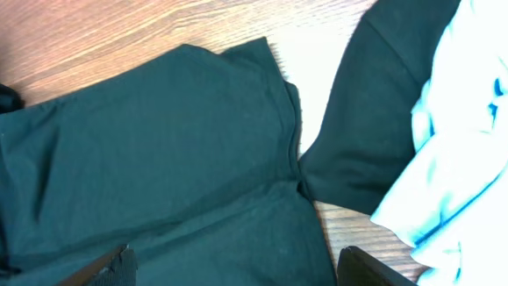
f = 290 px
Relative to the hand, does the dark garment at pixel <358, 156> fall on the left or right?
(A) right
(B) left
(A) right
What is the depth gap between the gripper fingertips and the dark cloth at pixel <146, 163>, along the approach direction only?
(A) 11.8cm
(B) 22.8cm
(B) 22.8cm
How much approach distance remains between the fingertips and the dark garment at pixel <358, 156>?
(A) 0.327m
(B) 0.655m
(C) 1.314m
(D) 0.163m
(D) 0.163m
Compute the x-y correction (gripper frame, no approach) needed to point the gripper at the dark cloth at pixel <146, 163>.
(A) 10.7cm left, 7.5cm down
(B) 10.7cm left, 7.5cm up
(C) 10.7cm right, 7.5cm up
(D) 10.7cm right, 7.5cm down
(A) 10.7cm left, 7.5cm down
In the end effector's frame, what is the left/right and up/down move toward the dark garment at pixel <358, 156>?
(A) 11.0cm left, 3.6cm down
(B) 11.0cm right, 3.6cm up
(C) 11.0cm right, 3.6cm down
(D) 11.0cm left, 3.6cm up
(C) 11.0cm right, 3.6cm down
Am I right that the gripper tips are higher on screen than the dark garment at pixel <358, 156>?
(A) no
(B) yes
(A) no
